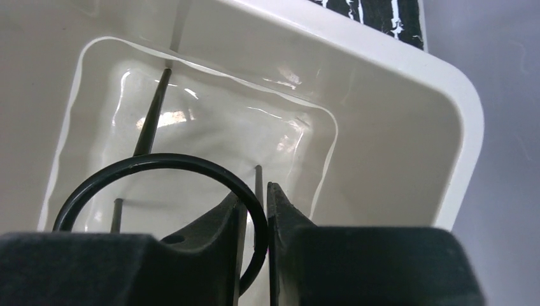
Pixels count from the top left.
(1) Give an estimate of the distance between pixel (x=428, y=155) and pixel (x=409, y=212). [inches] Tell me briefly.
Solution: It comes to 1 inch.
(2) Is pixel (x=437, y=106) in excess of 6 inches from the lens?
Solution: nope
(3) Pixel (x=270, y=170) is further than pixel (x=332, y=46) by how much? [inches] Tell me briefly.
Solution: 6 inches, approximately.
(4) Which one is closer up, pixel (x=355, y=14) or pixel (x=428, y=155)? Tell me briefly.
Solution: The closer one is pixel (x=428, y=155).
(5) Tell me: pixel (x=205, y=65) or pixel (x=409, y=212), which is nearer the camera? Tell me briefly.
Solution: Pixel (x=409, y=212).
